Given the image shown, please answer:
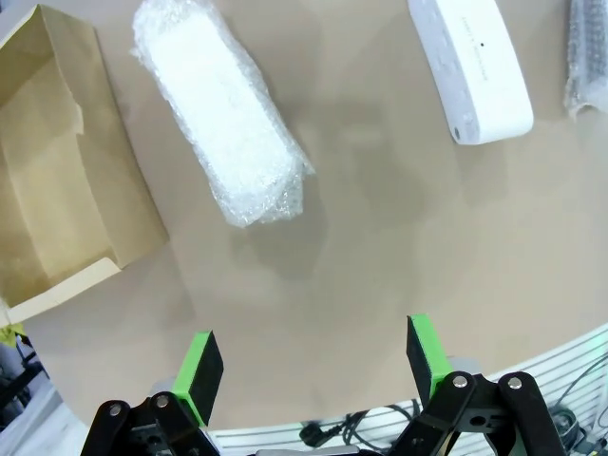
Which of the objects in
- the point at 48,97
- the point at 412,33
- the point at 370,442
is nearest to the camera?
the point at 412,33

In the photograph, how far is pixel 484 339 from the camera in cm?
31.4

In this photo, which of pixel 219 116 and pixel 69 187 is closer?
pixel 219 116

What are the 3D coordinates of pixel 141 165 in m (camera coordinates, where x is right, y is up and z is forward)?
(-0.153, 0.063, 0.291)

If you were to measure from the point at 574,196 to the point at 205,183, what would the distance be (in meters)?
0.359

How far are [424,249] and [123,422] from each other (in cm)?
27.0

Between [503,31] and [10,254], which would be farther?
[10,254]

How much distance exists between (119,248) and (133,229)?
0.030m

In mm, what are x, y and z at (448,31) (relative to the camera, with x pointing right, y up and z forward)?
(95, 134, 189)

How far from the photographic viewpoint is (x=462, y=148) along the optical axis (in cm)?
27.3

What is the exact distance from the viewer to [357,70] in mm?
263

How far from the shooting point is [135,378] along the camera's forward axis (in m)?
0.349

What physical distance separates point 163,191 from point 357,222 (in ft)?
0.578

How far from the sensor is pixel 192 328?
1.071 ft

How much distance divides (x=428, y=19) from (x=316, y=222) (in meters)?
0.191

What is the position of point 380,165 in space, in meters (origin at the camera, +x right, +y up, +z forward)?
(0.061, 0.057, 0.281)

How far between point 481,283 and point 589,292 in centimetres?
15.7

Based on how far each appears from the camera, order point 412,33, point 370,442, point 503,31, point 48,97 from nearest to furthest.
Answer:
1. point 503,31
2. point 412,33
3. point 48,97
4. point 370,442

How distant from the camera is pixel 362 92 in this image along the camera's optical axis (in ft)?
0.878

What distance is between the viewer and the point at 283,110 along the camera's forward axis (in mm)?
275

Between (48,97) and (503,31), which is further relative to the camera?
(48,97)

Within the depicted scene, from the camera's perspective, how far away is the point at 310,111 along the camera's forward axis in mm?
274

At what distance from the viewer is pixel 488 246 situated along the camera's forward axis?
0.956 feet
